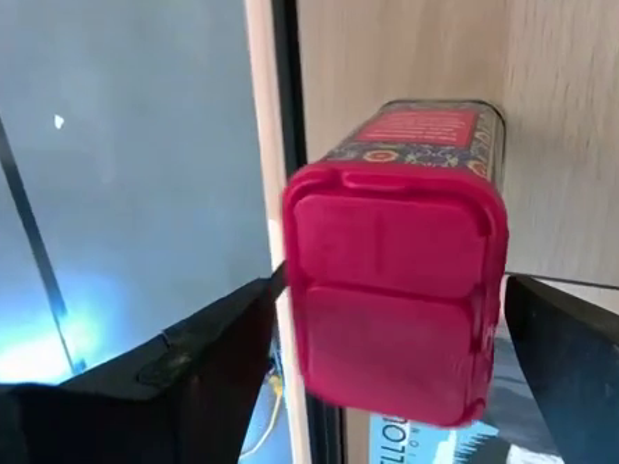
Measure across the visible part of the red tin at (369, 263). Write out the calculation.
Physical span ≈ 4.4 cm
Edge pixels: (287, 263), (505, 263)
Span in the image = 505 − 287 = 218 px
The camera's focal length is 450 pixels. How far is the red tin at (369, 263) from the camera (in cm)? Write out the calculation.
Depth = focal length × physical span / span in the image = 450 × 4.4 / 218 = 9.1 cm
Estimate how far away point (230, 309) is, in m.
0.08
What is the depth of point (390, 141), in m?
0.11
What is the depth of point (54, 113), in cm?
98.9
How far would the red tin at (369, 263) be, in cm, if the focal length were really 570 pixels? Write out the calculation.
Depth = focal length × physical span / span in the image = 570 × 4.4 / 218 = 11.5 cm
